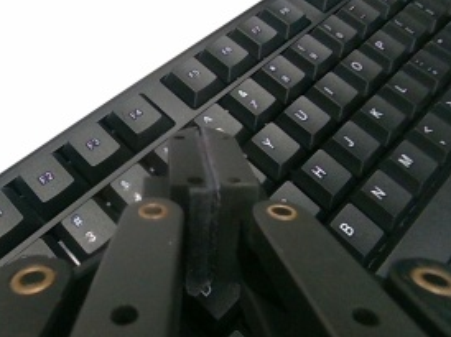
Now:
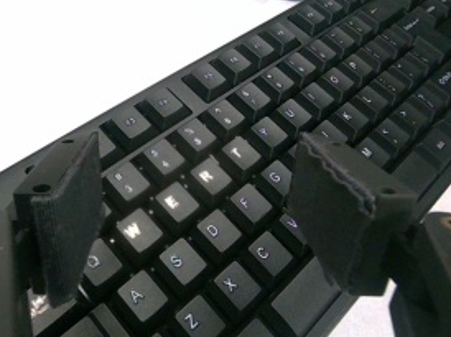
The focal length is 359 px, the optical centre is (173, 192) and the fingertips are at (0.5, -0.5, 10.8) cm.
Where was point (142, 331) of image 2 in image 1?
out of view
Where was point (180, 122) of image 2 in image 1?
[159, 138]
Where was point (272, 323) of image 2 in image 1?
out of view
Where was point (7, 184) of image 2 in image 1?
out of view
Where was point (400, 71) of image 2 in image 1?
[442, 48]
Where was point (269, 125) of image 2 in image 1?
[274, 134]
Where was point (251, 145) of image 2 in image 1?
[252, 162]
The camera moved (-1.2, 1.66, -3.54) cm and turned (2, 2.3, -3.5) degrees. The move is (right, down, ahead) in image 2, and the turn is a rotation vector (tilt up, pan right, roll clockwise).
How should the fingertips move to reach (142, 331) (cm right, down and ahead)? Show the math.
In image 1: out of view, so can't triangulate
Estimated depth ~ 11.9 cm
Right of the camera = (x - centre x) * depth / focal length = (142 - 173) * 11.9 / 359 = -1.0 cm
Down from the camera = (y - centre y) * depth / focal length = (331 - 192) * 11.9 / 359 = 4.6 cm
Offset = (right, down, depth) - fingertips = (-1.0, 4.6, 11.9) - (0.5, -0.5, 10.8) = (-1.5, 5.1, 1.1) cm
Between the fingers? no
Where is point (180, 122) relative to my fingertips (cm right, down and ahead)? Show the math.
In image 1: (159, 138)
Lens distortion: small
With the camera's turn undone = (159, 138) rotated by (-2, -2.3, 3.5) degrees = (148, 149)
Disparity in x = 148 - 180 = -32 px
Pixels from centre = 148 - 173 = -25 px
Depth = (focal length * move right - pixels from centre * move ahead) / disparity = (359 * (-1.2) - (-25) * (-3.54)) / (-32) = (-430.8 - 88.5) / (-32) = -519.3 / (-32) = 16.2 cm
Right of the camera = (x - centre x) * depth / focal length = (180 - 173) * 16.2 / 359 = 0.3 cm
Down from the camera = (y - centre y) * depth / focal length = (122 - 192) * 16.2 / 359 = -3.2 cm
Offset = (right, down, depth) - fingertips = (0.3, -3.2, 16.2) - (0.5, -0.5, 10.8) = (-0.2, -2.7, 5.4) cm
Between the fingers? no
